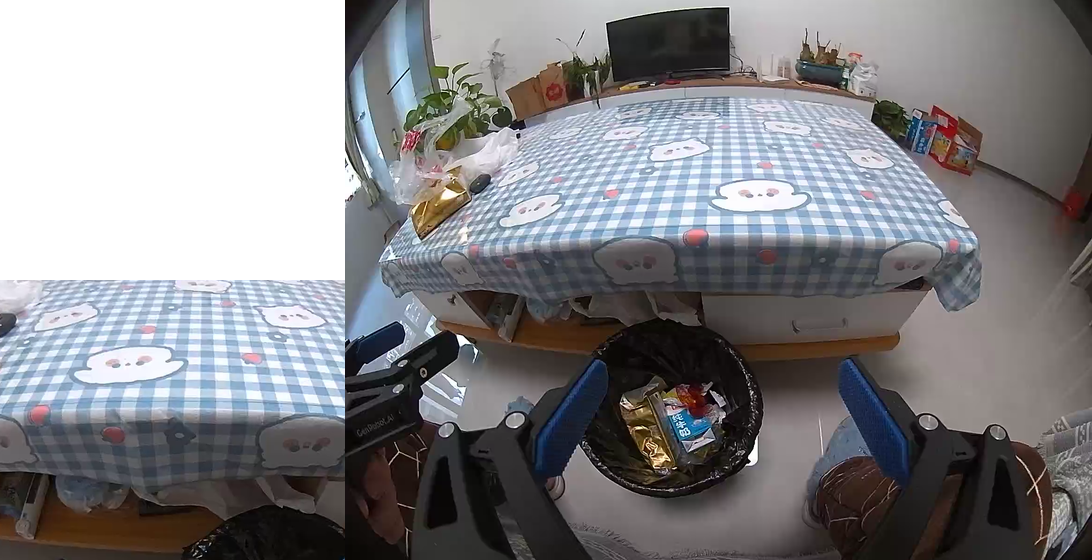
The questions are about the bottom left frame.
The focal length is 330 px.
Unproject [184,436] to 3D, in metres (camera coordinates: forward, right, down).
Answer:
(0.316, 0.011, 0.016)

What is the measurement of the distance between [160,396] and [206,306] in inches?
9.03

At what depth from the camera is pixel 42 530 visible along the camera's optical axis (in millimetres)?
540

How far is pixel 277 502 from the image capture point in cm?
41.9

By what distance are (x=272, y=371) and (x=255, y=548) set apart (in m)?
0.28

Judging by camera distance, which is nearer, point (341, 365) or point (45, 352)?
point (341, 365)

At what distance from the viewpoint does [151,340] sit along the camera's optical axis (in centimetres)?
39.9

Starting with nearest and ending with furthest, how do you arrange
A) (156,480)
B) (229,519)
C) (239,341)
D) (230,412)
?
(230,412)
(156,480)
(239,341)
(229,519)

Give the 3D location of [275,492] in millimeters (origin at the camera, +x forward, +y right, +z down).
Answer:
(430, 142, 99)

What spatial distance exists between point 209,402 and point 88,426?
0.12 metres

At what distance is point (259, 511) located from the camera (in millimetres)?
435

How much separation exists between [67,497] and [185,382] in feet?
1.07

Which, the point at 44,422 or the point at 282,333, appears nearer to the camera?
the point at 44,422

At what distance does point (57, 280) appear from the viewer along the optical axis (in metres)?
0.64

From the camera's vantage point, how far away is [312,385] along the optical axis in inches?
12.78

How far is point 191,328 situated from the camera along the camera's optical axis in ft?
1.37

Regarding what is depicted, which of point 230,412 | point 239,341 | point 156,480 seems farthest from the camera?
point 239,341

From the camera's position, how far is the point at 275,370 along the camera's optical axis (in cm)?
34.5

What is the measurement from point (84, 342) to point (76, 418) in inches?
5.62

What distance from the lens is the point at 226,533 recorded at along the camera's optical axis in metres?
0.42

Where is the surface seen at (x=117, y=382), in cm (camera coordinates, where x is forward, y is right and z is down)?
(33.6, -5.7, -3.9)

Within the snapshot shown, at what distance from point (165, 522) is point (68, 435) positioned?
11.29 inches

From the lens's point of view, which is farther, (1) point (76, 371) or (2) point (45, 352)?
(2) point (45, 352)
